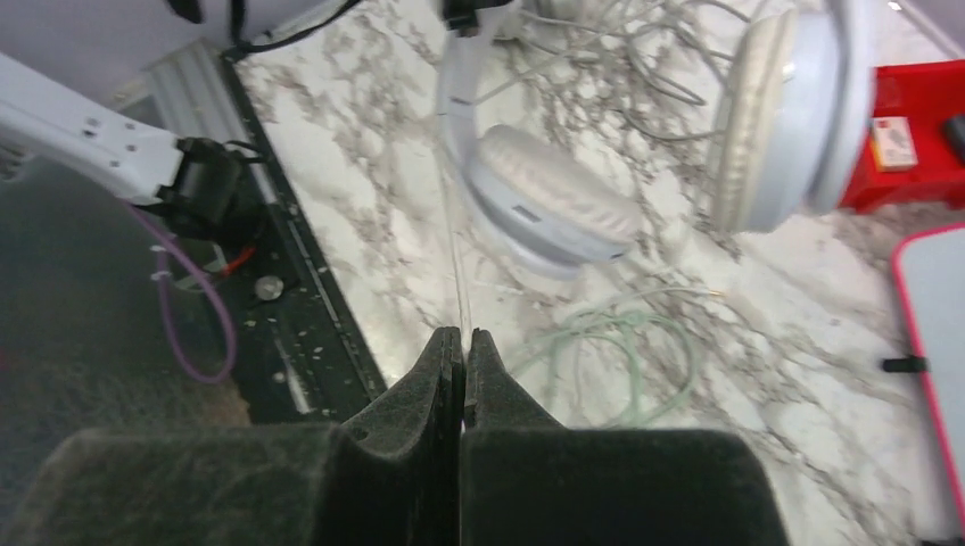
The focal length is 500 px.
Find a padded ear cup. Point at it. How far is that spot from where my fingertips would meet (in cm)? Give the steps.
Where the fingertips would meet: pixel (467, 339), depth ~ 14.9 cm
Padded ear cup: pixel (544, 175), depth ~ 22.7 cm
Ahead = object depth - fingertip depth = 22.7 - 14.9 = 7.8 cm
Right of the fingertips ~ 3.2 cm
Down from the fingertips ~ -6.5 cm
Distance = sqrt(ahead**2 + right**2 + down**2) = sqrt(7.8**2 + 3.2**2 + (-6.5)**2) = 10.6 cm
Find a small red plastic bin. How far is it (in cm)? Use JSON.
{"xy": [920, 88], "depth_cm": 47.4}
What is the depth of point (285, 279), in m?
0.56
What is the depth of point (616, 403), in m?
0.48
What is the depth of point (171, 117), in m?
0.64
